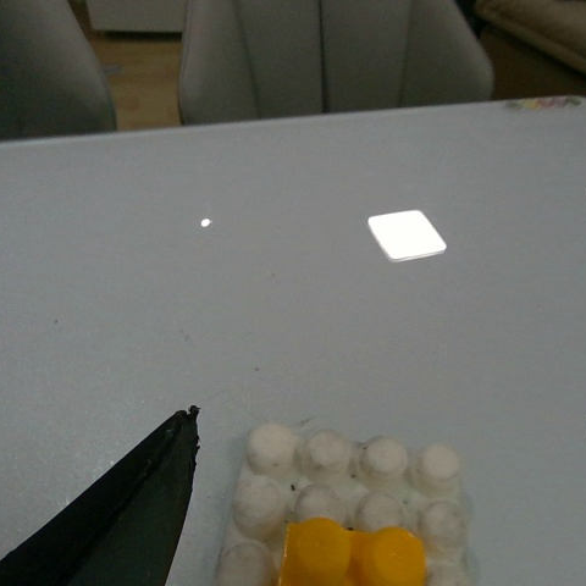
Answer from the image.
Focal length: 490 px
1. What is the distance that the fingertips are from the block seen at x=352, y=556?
Approx. 12.9 centimeters
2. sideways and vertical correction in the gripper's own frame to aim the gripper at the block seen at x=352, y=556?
Left by 0.4 centimeters, down by 12.2 centimeters
